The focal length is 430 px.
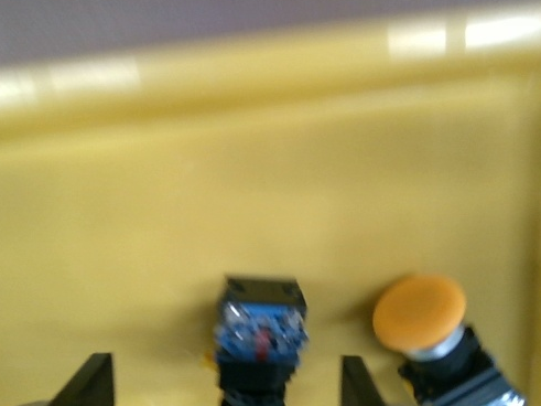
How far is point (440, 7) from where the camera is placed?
167mm

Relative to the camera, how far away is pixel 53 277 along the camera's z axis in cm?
18.0

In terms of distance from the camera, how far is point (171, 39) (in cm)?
16.3

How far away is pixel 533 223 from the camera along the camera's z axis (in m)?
0.19

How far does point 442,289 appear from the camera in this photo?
18.5 cm

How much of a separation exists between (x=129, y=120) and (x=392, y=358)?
0.16m

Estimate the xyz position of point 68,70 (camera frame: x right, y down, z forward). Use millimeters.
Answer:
(-69, -45, 144)

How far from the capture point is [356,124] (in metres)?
0.17

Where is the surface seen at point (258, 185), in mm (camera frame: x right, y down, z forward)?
(-5, -7, 178)

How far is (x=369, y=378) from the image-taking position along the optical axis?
0.429 feet

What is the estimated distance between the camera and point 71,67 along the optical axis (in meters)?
0.16

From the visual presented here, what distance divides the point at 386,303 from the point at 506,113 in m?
0.10

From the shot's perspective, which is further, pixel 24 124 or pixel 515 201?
pixel 515 201

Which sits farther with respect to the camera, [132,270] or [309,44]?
[132,270]

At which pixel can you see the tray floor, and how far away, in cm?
[234,136], 17.2 cm

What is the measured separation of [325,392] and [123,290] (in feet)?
0.35
